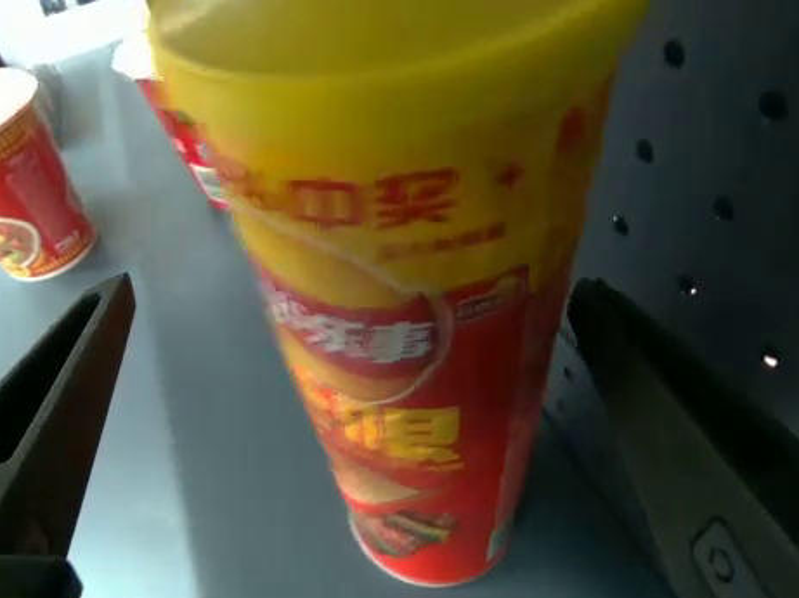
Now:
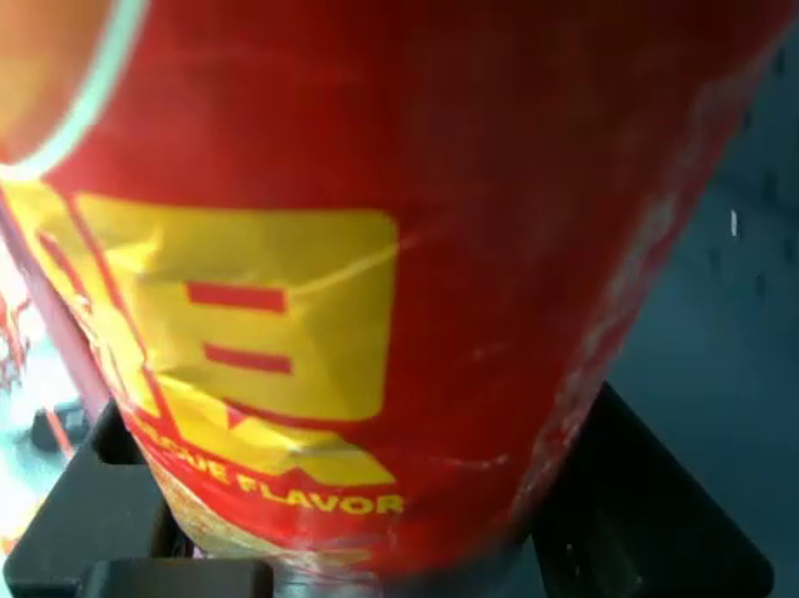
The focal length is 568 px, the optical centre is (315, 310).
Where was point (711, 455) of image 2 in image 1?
out of view
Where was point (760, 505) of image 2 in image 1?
out of view
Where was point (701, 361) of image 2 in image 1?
out of view
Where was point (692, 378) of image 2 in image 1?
out of view
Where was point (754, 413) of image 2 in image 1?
out of view
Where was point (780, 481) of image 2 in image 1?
out of view
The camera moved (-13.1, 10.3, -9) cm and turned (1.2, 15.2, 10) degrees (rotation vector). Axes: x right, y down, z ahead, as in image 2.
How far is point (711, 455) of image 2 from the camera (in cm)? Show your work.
Same point in image 1: out of view, so can't triangulate
Depth ≈ 25.3 cm
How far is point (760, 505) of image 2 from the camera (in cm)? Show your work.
Same point in image 1: out of view, so can't triangulate
Depth ≈ 24.1 cm
